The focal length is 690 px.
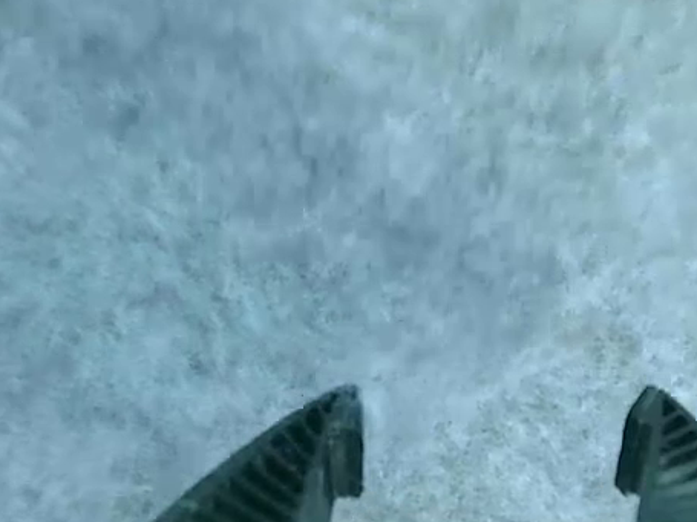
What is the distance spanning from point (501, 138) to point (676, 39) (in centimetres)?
4.5

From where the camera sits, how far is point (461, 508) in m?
0.145

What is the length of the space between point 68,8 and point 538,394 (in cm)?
12.7

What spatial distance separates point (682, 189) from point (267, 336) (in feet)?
0.313

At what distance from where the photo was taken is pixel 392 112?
0.148 m

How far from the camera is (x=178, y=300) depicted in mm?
148

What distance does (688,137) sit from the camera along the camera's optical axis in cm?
14.7

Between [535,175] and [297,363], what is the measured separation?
65 mm

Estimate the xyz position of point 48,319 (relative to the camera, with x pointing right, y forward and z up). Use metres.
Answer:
(-0.061, 0.148, -0.012)

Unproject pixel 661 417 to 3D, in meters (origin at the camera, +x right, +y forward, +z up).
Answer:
(0.051, 0.108, -0.026)

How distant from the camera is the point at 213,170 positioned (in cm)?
14.9

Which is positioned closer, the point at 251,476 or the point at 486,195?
the point at 251,476

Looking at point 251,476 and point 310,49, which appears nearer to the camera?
point 251,476

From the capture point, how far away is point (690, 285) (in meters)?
0.145

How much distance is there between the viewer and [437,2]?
149mm

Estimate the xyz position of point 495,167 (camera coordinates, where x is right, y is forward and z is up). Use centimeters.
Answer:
(3.2, 14.7, 2.0)

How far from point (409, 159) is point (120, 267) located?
0.064 m

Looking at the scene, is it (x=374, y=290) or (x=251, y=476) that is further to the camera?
(x=374, y=290)

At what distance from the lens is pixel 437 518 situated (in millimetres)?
145

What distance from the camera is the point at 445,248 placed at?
14.6 centimetres

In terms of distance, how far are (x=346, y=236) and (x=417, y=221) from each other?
15 millimetres
